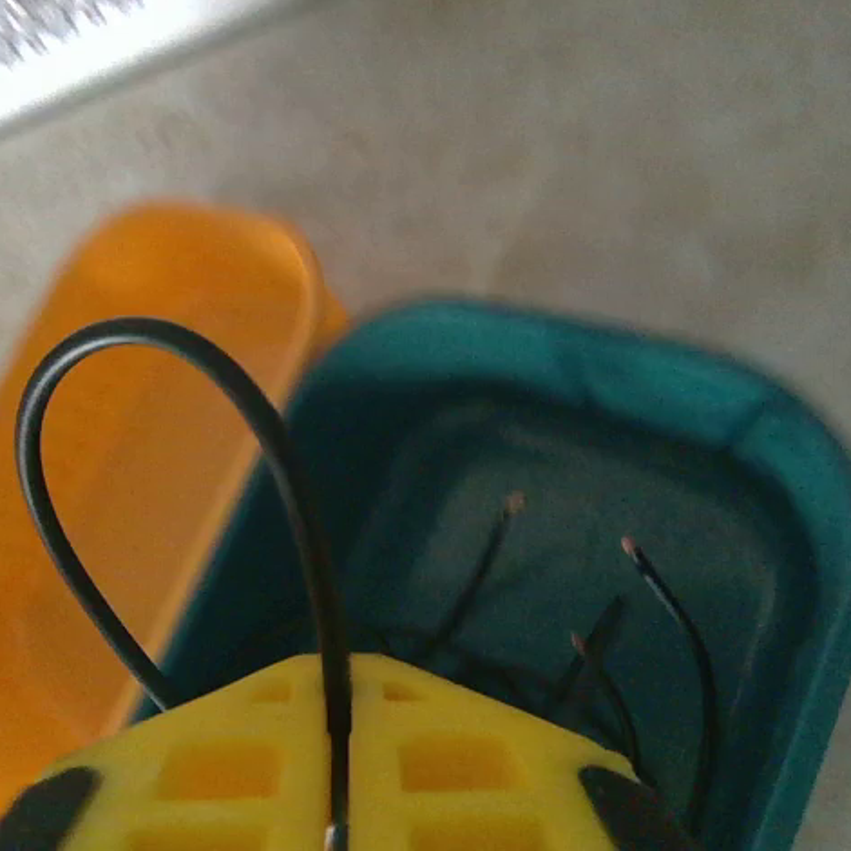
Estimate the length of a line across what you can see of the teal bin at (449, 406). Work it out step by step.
Physical size ≈ 16.1 cm
Edge pixels: (312, 372), (848, 675)
Apparent size = √((848 − 312)² + (675 − 372)²) = 616 px
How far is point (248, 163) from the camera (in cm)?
39.7
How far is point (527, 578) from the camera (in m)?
0.24
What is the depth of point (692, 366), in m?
0.18
